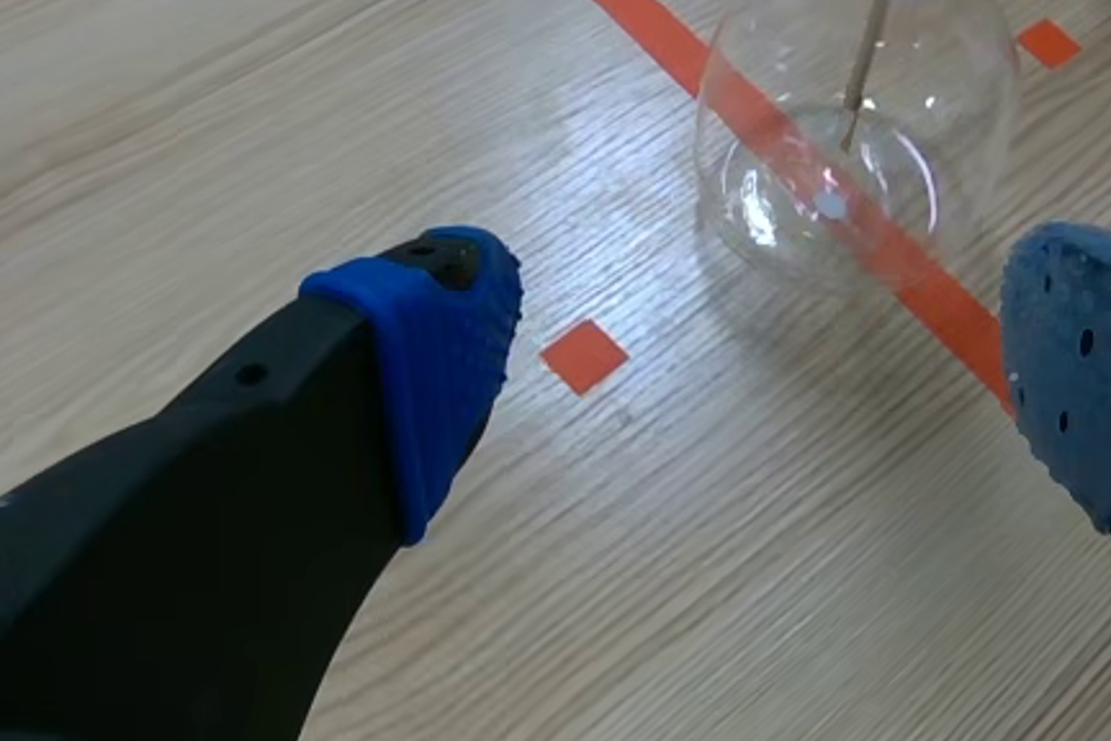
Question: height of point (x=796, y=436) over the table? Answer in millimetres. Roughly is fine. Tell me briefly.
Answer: Its height is 0 millimeters.

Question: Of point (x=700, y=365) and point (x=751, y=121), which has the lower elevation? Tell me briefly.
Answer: Point (x=700, y=365) is lower.

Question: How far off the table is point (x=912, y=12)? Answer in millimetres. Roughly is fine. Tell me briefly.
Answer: Its height is 106 millimeters.

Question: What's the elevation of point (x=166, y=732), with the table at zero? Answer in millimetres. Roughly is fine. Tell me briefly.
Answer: It's 202 millimeters up.

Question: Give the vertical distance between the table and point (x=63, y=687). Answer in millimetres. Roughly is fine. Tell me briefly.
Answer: Its height is 215 millimeters.

